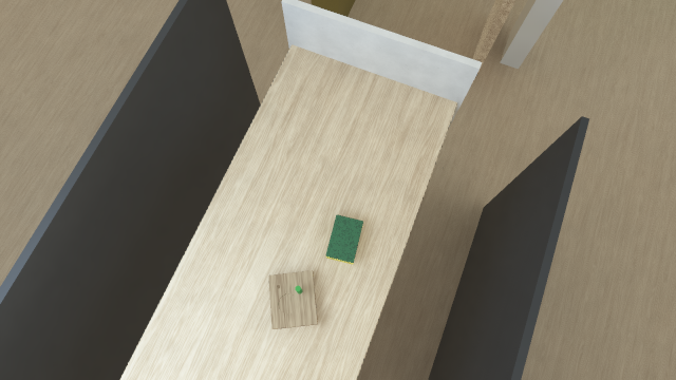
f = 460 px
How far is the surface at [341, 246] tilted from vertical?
90 degrees.
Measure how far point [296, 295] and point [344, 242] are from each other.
175 mm.
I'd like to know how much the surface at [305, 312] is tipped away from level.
0 degrees.
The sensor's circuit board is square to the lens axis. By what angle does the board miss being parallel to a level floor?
18 degrees.
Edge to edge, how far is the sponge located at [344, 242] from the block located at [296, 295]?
49 mm.
